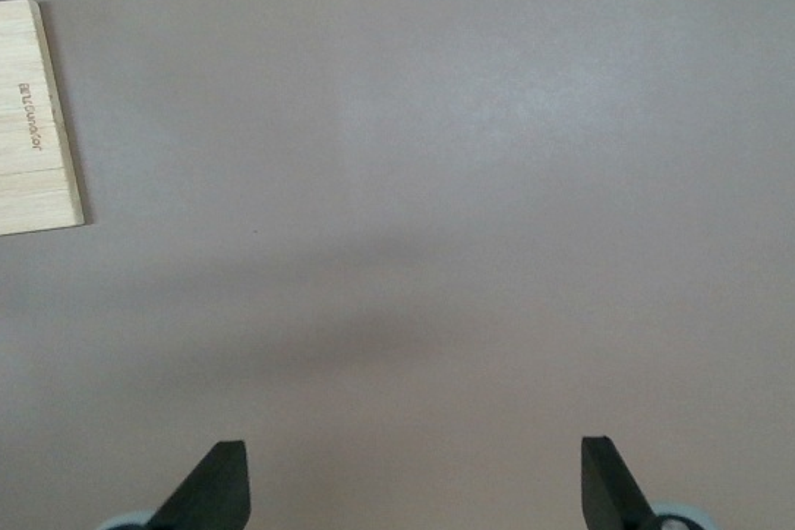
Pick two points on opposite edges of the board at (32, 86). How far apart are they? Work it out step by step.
Real span: about 23.8 cm
Edge pixels: (32, 2), (32, 230)
Span in pixels = 230 - 2 = 228 px
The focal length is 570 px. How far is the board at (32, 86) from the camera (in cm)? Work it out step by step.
Distance from the camera = focal length * real span / span in pixels = 570 * 23.8 / 228 = 59.5 cm
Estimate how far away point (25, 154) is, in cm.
59.7
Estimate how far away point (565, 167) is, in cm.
62.8
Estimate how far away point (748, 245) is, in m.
0.644
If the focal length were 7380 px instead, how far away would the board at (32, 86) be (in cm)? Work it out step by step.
Distance from the camera = focal length * real span / span in pixels = 7380 * 23.8 / 228 = 770.4 cm
